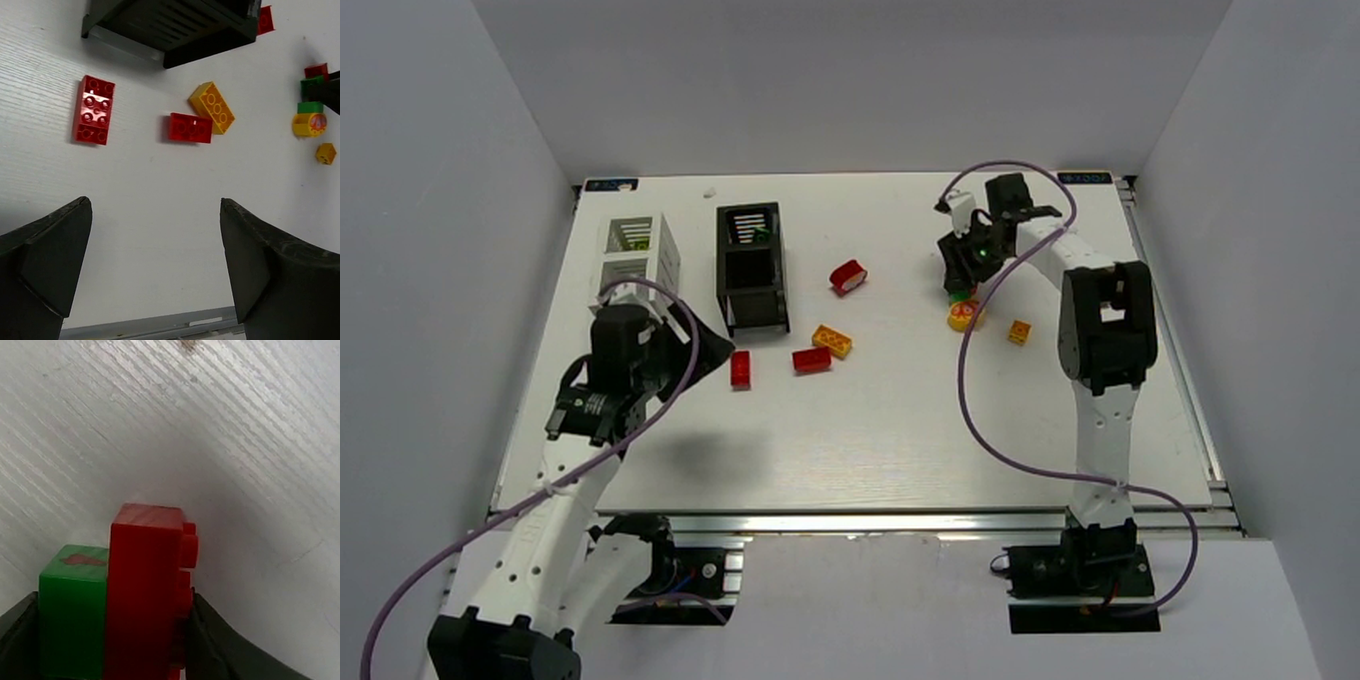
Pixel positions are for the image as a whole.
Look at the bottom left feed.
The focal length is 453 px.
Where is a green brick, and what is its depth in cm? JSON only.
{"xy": [72, 615], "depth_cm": 12.7}
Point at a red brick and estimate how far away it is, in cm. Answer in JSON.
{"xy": [146, 626], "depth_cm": 12.5}
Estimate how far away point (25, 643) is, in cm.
11.2
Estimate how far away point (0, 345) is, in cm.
13.8
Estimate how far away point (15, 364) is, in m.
0.140
